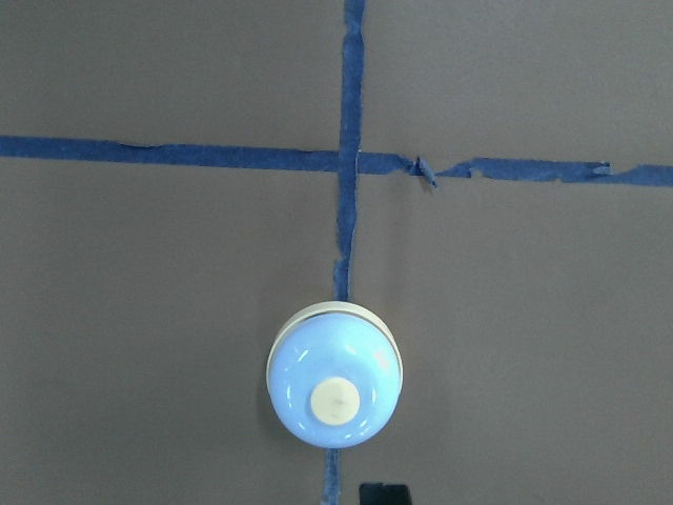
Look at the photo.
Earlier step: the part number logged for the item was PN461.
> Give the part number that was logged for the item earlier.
PN461
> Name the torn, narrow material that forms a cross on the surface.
Blue tape
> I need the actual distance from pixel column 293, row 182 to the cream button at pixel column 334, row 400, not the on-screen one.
4.0 inches.
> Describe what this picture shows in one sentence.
A round, shiny light blue object with a cream centre and rim sits on a plain grey-brown surface marked with crossing strips of blue tape.
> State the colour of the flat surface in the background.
The surface is grey-brown.
